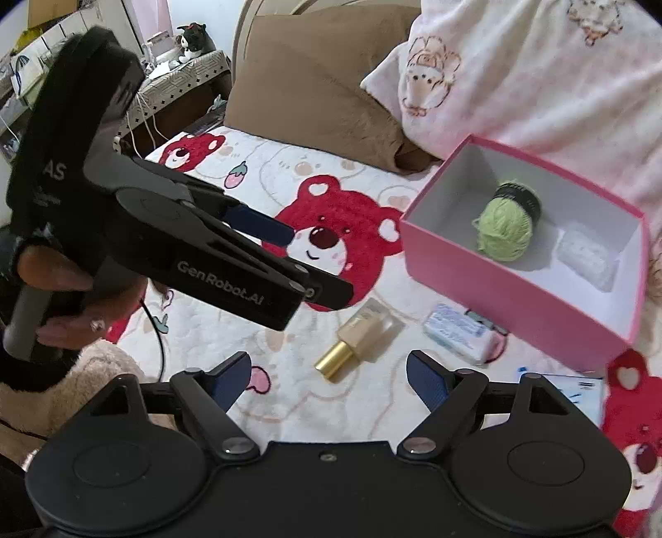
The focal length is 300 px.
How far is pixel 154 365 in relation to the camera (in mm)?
400

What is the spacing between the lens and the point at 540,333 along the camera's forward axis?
270mm

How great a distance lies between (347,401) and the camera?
0.324 meters

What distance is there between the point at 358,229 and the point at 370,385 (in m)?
0.233

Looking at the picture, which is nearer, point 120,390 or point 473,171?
point 120,390

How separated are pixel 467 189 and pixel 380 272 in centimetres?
19.8

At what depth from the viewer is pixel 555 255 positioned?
0.339m

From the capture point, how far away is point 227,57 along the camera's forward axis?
1104 mm

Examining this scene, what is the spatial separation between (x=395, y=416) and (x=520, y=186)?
327mm

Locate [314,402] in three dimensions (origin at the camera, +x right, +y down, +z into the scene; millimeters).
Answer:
(-15, 131, 329)

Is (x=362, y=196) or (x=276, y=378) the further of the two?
(x=362, y=196)

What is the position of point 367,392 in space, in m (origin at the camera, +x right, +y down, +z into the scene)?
(0.044, 0.119, 0.326)

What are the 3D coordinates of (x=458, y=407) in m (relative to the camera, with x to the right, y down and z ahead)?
(0.034, 0.032, 0.071)

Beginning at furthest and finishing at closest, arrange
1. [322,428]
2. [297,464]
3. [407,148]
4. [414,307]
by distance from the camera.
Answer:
[407,148] > [414,307] > [322,428] > [297,464]

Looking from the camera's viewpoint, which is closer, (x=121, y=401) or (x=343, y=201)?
(x=121, y=401)

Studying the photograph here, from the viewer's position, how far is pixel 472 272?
28.5cm

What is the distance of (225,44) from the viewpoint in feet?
3.352

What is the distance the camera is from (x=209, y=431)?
60mm

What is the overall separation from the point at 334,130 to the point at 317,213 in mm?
181

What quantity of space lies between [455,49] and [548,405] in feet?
1.478

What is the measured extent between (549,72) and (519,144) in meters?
0.120

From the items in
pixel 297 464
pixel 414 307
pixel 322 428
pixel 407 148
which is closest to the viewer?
pixel 297 464

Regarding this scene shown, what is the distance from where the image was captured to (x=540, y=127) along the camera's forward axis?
11.73 inches
